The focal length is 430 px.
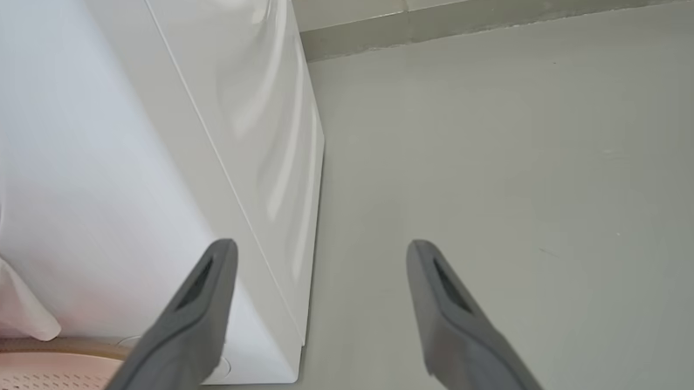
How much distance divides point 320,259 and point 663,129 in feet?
1.654

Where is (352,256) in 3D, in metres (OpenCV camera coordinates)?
(0.004, 0.079, 0.554)

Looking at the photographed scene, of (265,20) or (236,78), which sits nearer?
(236,78)

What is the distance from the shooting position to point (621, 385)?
385mm

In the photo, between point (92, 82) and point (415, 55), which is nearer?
point (92, 82)

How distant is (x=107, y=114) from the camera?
0.213 m

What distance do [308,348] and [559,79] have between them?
0.623m

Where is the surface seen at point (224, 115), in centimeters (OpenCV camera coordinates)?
(-9.5, -6.1, 32.4)

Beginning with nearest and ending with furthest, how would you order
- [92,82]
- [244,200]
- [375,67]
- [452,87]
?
[92,82], [244,200], [452,87], [375,67]

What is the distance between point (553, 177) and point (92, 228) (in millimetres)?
548

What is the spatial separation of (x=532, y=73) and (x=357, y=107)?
1.027ft

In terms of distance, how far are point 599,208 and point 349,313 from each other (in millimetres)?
326

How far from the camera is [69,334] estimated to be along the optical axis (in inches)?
14.23

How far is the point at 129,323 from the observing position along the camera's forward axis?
1.129 feet

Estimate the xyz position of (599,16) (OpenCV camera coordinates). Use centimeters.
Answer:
(49.7, -35.5, 91.0)

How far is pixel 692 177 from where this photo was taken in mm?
551

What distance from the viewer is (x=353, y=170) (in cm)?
68.8

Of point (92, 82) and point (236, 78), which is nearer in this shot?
point (92, 82)

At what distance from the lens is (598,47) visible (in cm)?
82.3

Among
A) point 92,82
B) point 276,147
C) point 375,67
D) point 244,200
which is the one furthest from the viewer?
point 375,67

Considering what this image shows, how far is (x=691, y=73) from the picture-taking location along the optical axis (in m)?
0.709

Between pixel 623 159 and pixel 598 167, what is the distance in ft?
0.118

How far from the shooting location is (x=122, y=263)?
29.3 cm
